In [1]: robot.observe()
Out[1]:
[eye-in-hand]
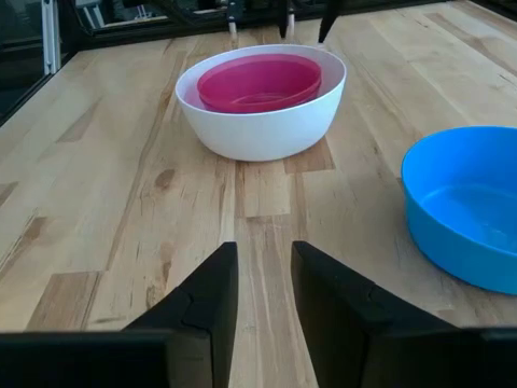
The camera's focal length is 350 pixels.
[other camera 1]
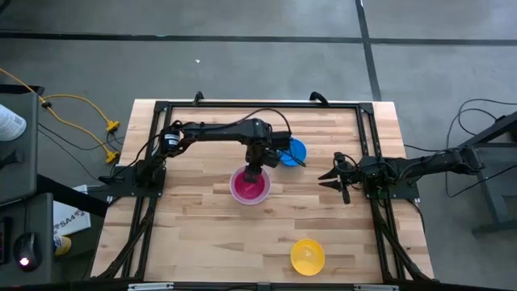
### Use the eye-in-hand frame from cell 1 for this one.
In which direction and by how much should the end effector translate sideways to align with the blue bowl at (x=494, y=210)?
0.176 m right.

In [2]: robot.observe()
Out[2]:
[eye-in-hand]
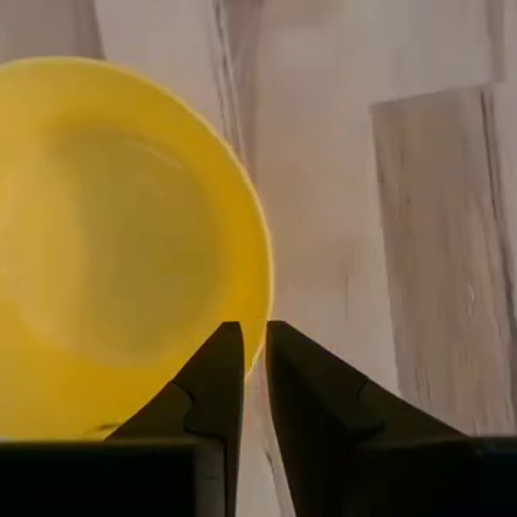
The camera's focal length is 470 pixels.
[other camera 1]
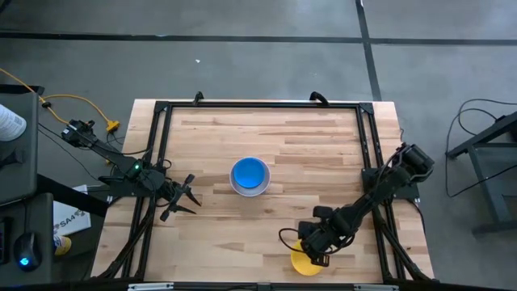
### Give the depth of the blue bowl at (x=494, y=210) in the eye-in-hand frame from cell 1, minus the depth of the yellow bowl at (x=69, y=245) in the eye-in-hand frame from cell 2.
0.062 m.

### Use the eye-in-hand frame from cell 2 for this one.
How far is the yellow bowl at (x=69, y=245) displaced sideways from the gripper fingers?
0.065 m left.

